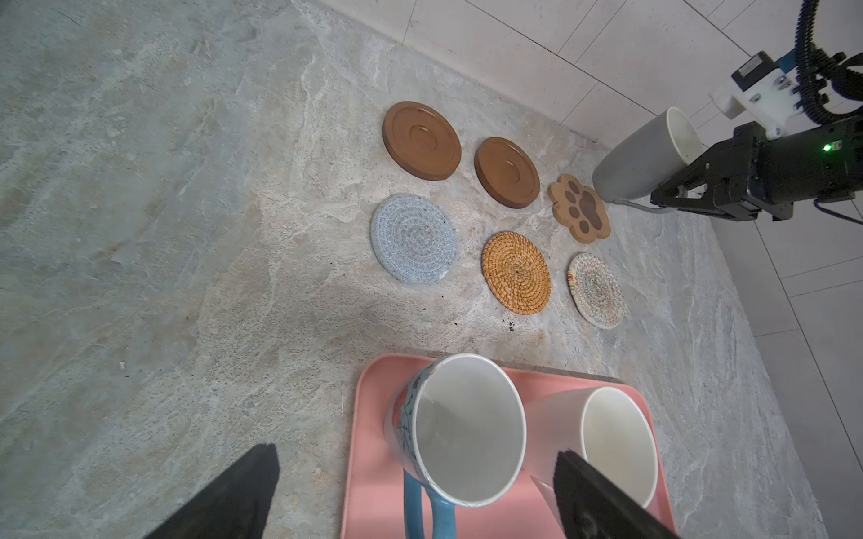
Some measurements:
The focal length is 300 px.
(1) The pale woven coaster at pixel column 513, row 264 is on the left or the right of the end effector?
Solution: right
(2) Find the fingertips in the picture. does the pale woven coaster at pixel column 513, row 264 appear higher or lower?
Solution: higher
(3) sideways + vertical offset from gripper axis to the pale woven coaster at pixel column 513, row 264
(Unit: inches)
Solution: right by 5.1 in, down by 2.6 in
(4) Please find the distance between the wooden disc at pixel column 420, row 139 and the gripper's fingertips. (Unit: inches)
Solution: about 15.1 in
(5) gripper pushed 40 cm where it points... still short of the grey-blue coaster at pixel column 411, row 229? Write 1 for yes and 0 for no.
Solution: 0
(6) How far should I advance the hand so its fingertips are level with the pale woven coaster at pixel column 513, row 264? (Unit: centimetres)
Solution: about 30.1 cm
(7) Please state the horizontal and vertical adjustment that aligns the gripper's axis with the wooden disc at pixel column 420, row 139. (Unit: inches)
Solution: right by 0.4 in, up by 2.8 in
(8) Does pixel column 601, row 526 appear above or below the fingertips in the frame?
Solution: below
